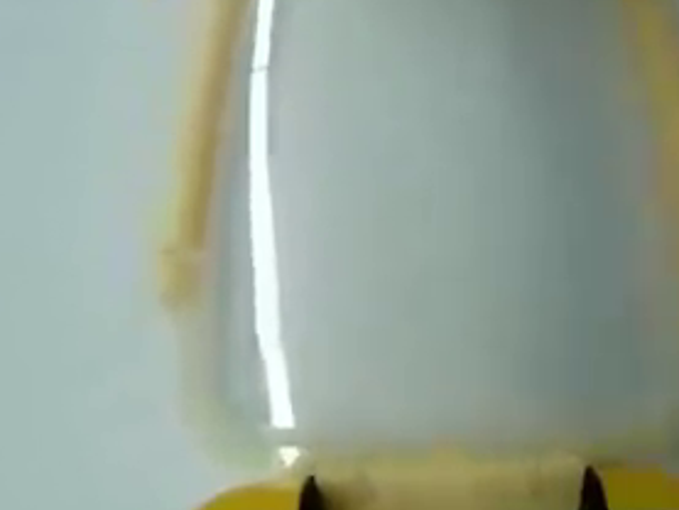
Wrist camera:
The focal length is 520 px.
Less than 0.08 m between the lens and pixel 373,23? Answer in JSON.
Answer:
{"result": false}
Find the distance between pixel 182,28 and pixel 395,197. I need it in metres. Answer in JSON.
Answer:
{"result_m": 0.108}
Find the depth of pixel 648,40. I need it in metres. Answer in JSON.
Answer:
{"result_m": 0.137}
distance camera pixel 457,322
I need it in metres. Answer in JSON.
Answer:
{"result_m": 0.129}
